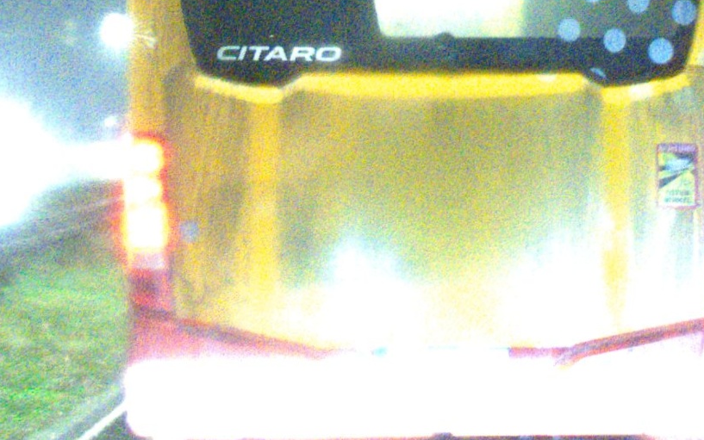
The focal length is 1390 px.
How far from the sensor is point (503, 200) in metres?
5.35

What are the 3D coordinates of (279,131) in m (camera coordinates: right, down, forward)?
(-0.28, -0.33, 5.39)

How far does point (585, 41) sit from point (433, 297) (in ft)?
3.66

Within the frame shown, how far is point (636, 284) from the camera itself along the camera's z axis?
5357mm

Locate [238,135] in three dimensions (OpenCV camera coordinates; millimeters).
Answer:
(-432, -309, 5393)

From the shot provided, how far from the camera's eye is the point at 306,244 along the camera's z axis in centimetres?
539

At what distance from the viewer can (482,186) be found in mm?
5323

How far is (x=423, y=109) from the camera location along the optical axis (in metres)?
5.33

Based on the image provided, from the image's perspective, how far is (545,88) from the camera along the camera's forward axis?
533 cm

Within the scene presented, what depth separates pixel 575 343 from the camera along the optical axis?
5358 millimetres

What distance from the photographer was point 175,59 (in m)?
5.42

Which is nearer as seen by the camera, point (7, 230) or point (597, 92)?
point (597, 92)

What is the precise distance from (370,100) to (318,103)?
20 cm

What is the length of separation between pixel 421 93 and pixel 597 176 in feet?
2.44

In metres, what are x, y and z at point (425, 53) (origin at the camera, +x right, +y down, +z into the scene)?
(0.28, -0.61, 5.35)

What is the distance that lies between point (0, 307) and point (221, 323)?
6634 millimetres

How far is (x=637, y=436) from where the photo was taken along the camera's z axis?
17.5 ft

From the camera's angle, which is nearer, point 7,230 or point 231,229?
point 231,229

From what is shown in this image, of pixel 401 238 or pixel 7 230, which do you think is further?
pixel 7 230

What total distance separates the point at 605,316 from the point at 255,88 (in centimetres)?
175

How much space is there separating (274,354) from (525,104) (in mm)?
1330
